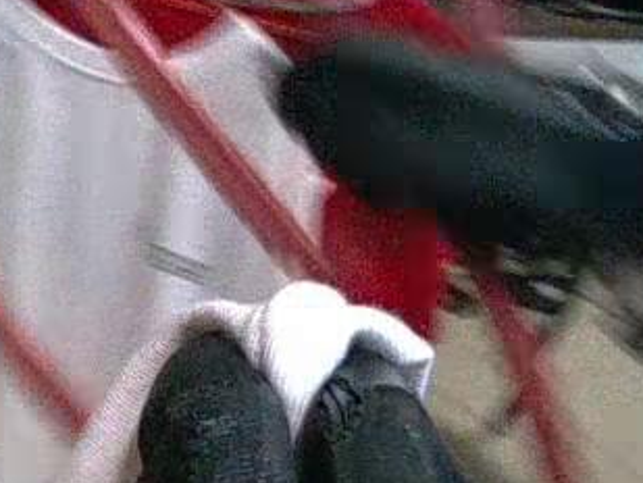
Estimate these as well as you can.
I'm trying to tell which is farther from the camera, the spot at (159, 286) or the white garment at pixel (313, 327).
The spot at (159, 286) is further away.
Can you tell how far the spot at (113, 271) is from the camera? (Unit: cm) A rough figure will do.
The camera is 59 cm from the spot at (113, 271).
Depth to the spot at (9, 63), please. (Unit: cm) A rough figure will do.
That's 53 cm.
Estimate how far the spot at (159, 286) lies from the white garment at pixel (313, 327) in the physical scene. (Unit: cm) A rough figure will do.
That's roughly 52 cm.
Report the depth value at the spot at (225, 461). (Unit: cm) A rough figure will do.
Its depth is about 7 cm.
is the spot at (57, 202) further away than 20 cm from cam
yes
